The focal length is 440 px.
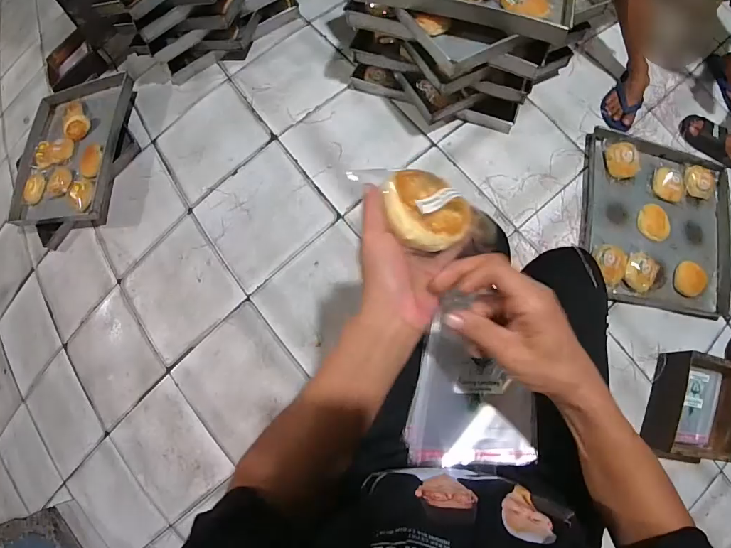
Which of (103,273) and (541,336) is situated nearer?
(541,336)

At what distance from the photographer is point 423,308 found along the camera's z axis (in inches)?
14.78

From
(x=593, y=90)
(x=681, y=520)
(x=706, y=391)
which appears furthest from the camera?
(x=593, y=90)

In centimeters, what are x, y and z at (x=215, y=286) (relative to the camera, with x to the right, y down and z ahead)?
(-37.9, 3.3, 105.5)

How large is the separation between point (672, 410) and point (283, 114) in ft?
4.01

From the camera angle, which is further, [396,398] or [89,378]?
[89,378]

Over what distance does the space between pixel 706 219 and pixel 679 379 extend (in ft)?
1.69

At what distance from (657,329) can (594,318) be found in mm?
558

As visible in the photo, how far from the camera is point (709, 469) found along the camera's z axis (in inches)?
31.52

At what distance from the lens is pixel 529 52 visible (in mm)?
802

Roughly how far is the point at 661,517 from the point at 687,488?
845mm

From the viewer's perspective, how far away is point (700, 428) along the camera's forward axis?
2.532 feet

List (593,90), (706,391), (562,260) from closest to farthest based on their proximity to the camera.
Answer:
(562,260)
(706,391)
(593,90)

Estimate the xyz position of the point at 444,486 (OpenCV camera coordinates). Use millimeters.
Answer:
(65, 196, 363)

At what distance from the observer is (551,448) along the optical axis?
1.470 feet

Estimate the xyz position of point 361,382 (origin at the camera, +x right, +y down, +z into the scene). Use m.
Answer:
(-0.005, 0.092, 0.366)

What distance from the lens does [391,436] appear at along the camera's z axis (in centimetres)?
43.2

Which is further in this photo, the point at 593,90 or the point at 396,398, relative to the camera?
the point at 593,90

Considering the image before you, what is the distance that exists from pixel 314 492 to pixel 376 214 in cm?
25.7

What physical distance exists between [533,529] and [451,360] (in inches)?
7.97

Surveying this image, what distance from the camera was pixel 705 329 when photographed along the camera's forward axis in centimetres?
88.7

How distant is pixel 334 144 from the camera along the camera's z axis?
1102 millimetres

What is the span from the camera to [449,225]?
16.32 inches
